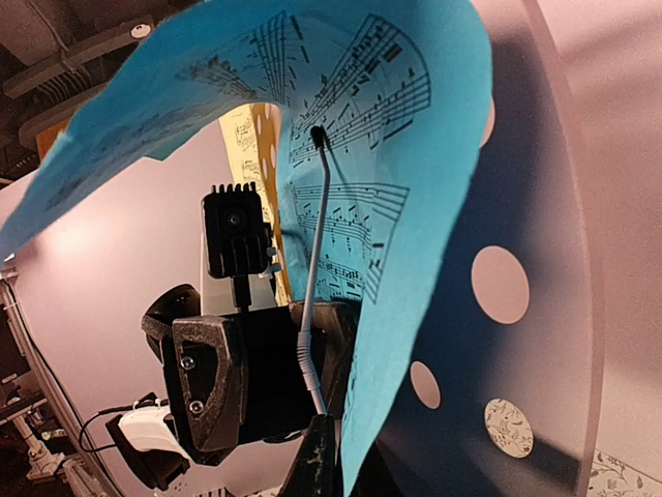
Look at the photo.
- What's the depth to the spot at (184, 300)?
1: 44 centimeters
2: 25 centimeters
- 2
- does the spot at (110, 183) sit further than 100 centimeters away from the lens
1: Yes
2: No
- 2
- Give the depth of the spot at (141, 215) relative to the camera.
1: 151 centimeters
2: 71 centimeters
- 2
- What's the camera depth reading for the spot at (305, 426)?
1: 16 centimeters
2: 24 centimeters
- 1
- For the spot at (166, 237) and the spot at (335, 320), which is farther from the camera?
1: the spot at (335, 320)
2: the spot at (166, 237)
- 2
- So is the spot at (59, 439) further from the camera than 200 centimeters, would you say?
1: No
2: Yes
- 1
